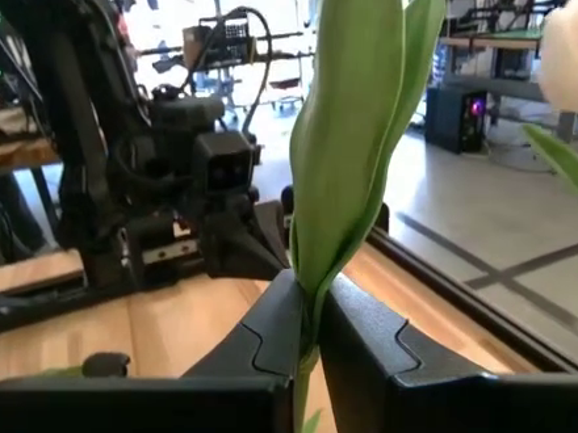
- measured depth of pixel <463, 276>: 1970 millimeters
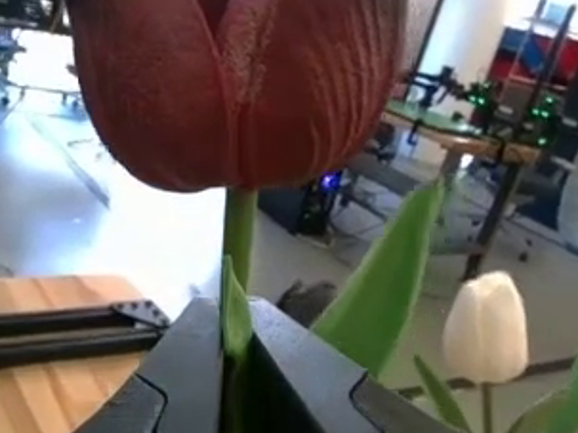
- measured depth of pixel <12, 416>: 539 millimeters
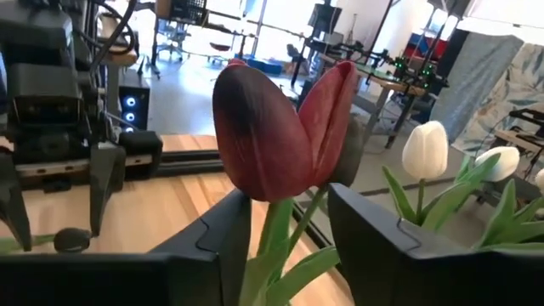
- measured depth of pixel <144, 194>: 522 millimeters
